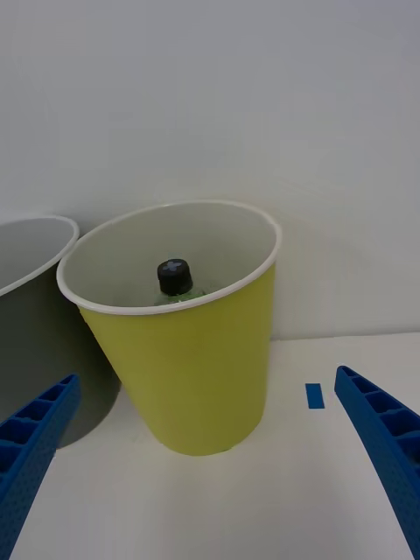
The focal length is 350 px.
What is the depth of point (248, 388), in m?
0.34
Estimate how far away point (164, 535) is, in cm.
32.1
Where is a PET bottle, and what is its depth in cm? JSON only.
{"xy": [174, 282], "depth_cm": 30.1}
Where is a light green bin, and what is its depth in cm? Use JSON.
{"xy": [188, 367], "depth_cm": 28.4}
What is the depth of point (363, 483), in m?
0.34
